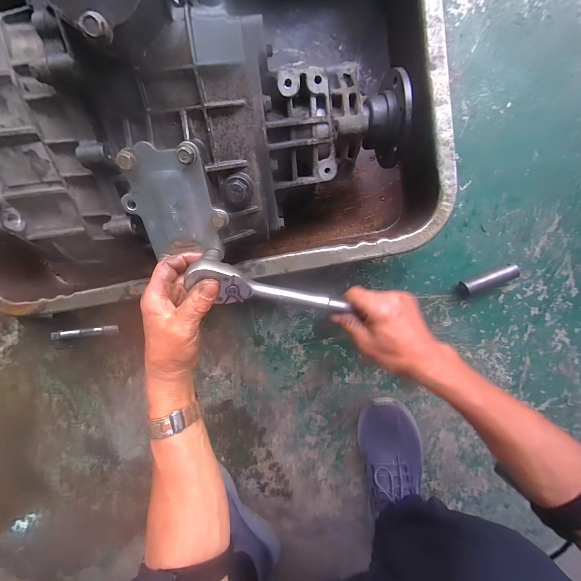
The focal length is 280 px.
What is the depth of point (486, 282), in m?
0.420
